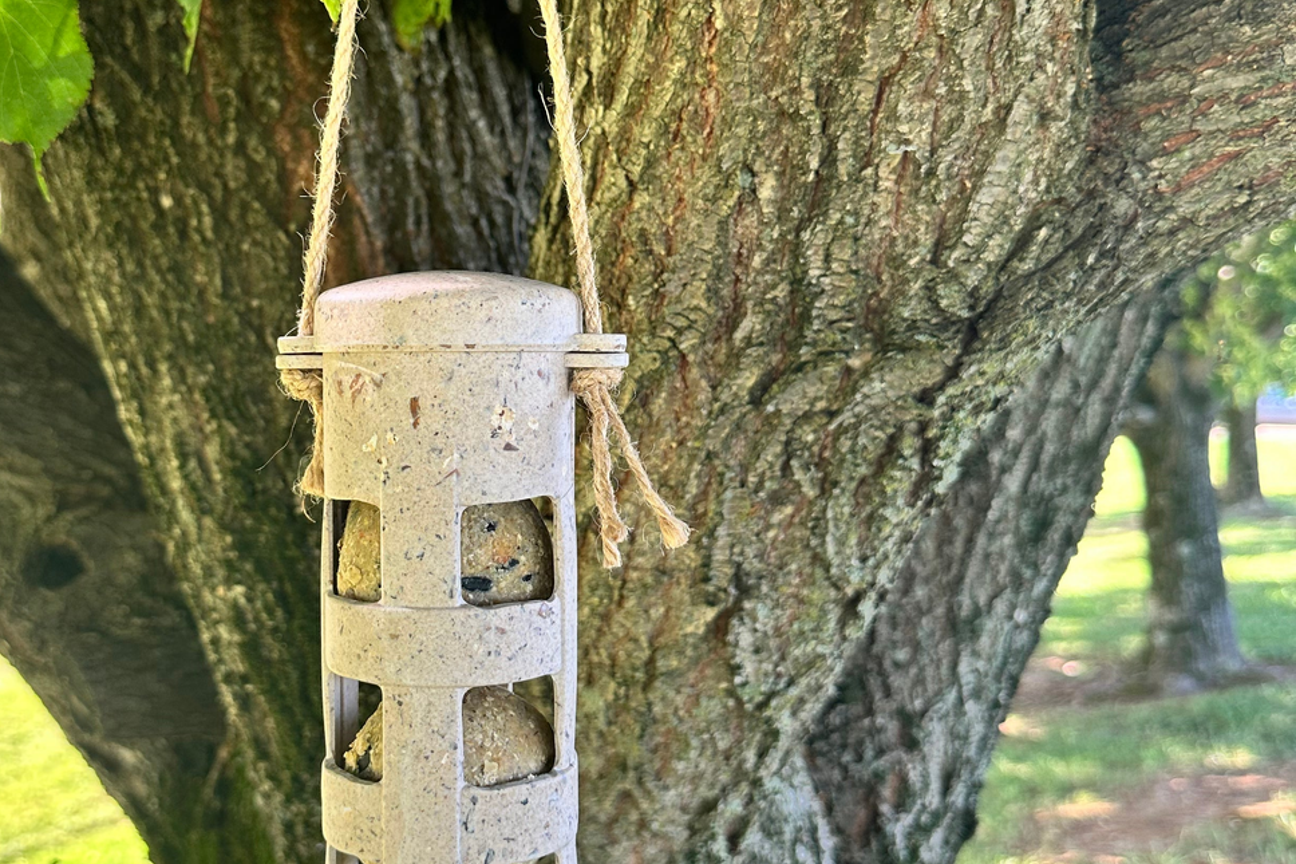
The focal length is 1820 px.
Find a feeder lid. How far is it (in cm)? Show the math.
Pixel: (446, 312)
Edge pixels: (316, 312), (579, 310)
Size in pixels = √((579 - 316)² + (312 - 310)²) = 263 px
True size ≈ 6.9 cm
Distance from the camera = focal length · true size / size in pixels = 1820 · 6.9 / 263 = 47.7 cm
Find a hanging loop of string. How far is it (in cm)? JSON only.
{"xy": [549, 4], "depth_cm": 47.5}
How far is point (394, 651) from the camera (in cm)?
48.2
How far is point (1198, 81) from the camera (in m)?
0.621
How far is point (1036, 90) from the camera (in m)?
0.599
